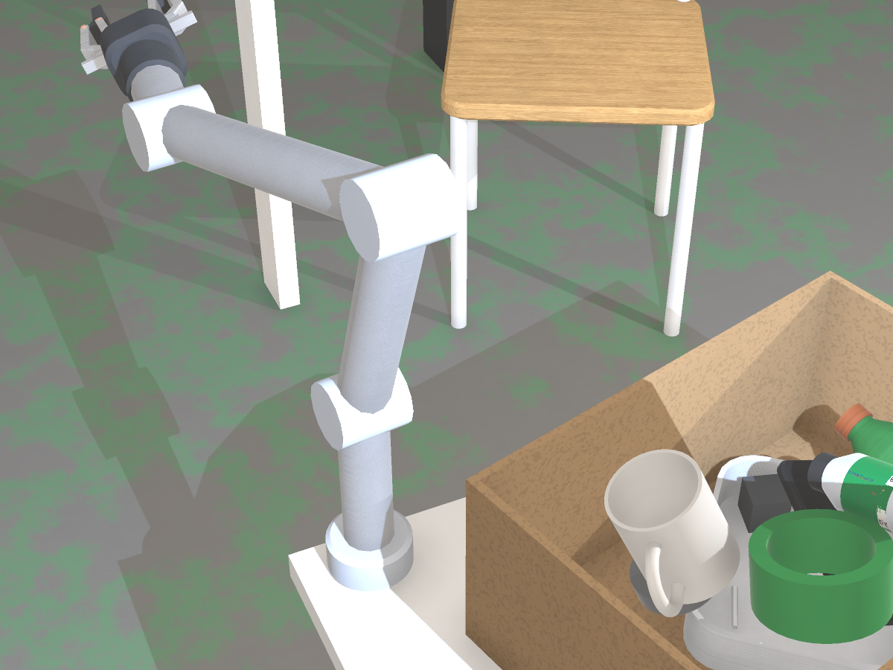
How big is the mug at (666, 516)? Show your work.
Real size ~ 11.7 cm
Edges: (635, 456), (708, 597)
Size in pixels = sqrt((708 - 635)**2 + (597 - 456)**2) = 159 px
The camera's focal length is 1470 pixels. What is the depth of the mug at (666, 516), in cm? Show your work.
Depth = focal length * real size / size in pixels = 1470 * 11.7 / 159 = 108.2 cm
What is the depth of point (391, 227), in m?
0.89
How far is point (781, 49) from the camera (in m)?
3.44
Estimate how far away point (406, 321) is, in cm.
100.4
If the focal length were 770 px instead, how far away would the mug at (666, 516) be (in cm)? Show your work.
Depth = focal length * real size / size in pixels = 770 * 11.7 / 159 = 56.7 cm
